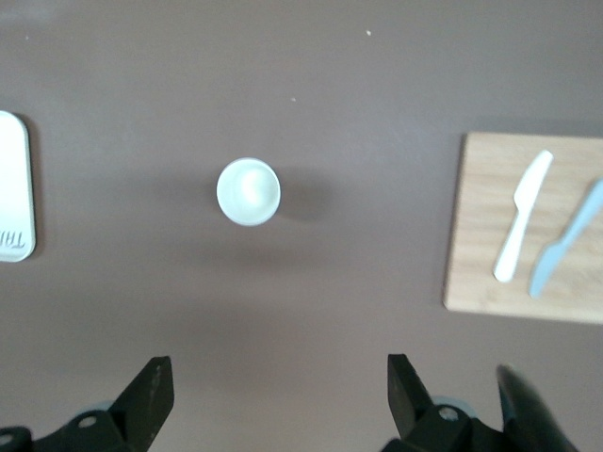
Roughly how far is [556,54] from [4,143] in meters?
0.761

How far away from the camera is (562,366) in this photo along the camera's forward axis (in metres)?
0.510

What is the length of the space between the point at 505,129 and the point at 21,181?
2.250 ft

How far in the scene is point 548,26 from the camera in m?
0.444

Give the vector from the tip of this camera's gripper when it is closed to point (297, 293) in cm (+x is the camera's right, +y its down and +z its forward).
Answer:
(0.1, 3.5, 36.4)

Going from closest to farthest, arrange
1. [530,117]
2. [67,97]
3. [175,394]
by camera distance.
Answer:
1. [530,117]
2. [67,97]
3. [175,394]

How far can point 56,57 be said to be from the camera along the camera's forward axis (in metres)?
0.504

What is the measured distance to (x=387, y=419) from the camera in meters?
0.546

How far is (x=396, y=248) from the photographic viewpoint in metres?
0.504

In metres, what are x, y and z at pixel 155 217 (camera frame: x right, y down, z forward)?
(-0.215, -0.015, 0.529)

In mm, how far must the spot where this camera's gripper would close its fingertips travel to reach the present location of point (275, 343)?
396

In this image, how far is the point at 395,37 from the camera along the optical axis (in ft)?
1.514

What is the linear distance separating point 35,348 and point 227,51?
0.553 metres

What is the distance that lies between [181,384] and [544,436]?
22.59 inches

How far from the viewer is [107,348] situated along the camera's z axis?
1.870ft

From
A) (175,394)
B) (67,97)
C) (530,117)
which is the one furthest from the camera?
(175,394)

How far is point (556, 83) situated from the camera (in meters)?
0.453

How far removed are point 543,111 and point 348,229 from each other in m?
0.290

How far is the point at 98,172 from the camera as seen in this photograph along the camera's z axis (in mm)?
526

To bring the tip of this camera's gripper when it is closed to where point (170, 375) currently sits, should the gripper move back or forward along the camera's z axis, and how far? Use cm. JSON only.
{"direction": "back", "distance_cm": 1.9}

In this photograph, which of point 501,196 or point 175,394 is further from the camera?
point 175,394

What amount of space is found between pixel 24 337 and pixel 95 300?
146 mm

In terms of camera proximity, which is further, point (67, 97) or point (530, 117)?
point (67, 97)

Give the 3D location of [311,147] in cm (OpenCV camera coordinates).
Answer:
(1.0, -10.8, 49.4)

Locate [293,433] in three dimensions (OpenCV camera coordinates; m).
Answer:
(-0.016, 0.321, 0.564)

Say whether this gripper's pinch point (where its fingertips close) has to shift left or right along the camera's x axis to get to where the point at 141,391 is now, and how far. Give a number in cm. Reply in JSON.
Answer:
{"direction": "left", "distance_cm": 4.3}

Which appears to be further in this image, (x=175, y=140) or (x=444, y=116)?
(x=175, y=140)
